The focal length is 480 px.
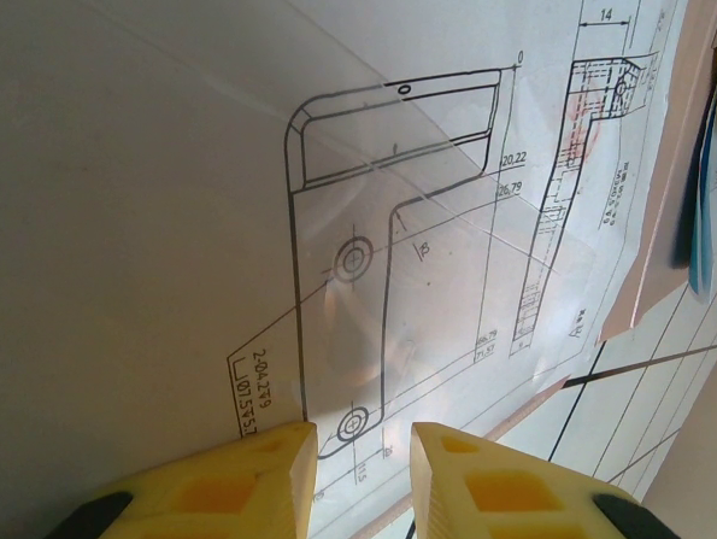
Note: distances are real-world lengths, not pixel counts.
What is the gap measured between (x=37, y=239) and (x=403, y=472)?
103mm

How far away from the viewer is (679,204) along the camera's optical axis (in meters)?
0.193

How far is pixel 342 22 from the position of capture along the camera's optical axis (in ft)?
0.204

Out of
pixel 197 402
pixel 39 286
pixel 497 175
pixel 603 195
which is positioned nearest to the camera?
pixel 39 286

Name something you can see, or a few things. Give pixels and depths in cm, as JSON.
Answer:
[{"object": "single cyan-blue sheet", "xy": [704, 236], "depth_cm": 22.1}]

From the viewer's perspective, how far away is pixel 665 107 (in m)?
0.140

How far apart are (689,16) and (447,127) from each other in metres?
0.101

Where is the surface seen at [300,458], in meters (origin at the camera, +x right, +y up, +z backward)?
(-0.009, -0.031, -0.078)

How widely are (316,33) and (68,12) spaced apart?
2.8cm

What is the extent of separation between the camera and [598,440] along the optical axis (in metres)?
0.261

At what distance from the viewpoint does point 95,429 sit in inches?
2.44

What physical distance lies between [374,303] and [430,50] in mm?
44

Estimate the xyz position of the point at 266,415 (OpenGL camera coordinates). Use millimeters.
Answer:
(-16, -25, -83)

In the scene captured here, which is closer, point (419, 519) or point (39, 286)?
point (39, 286)

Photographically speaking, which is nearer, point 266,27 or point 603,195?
point 266,27

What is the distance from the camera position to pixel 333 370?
0.293 feet

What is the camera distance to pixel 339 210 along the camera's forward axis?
0.244 feet

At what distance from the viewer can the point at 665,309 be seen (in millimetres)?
245
